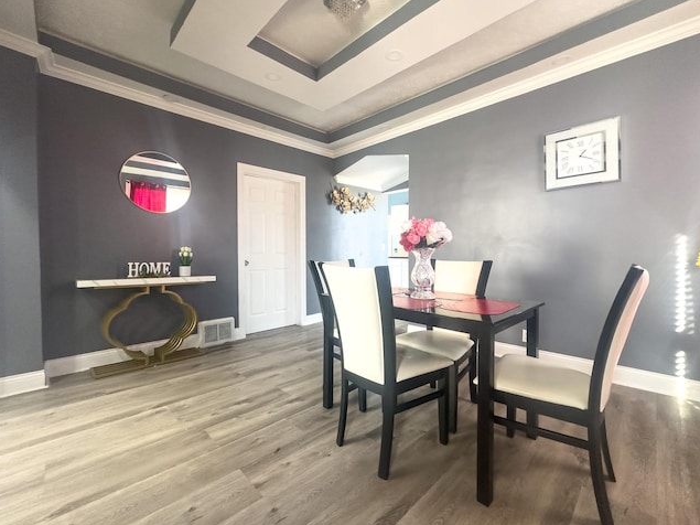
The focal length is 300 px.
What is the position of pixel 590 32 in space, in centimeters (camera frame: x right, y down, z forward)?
(179, -171, 222)

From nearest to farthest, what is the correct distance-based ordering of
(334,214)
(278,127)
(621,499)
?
(621,499) < (278,127) < (334,214)

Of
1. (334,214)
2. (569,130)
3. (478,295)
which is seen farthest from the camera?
(334,214)

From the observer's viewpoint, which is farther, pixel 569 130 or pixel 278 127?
pixel 278 127

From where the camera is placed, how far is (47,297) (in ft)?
8.40

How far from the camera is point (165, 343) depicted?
3.11 m

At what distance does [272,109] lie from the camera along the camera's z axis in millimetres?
3609

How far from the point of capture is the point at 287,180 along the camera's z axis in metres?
4.19

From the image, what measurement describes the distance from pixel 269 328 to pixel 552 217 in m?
3.53

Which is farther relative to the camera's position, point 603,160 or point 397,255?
point 397,255

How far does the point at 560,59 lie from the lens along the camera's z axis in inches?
96.7

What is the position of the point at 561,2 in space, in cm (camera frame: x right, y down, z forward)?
(144, -177, 203)

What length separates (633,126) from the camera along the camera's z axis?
2328 millimetres

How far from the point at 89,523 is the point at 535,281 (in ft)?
11.0

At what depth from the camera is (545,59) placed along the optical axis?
2.46 meters

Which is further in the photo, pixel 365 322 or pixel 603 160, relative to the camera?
pixel 603 160

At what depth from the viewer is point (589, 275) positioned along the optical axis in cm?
255

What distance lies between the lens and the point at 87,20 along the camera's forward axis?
7.26 feet

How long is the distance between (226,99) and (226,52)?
1.04 meters

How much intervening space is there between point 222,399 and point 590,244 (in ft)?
10.6

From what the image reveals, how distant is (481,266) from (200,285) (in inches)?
116

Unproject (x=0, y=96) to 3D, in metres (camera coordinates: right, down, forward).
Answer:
(-2.57, -1.22, 2.17)

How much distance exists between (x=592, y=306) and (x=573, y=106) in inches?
68.1
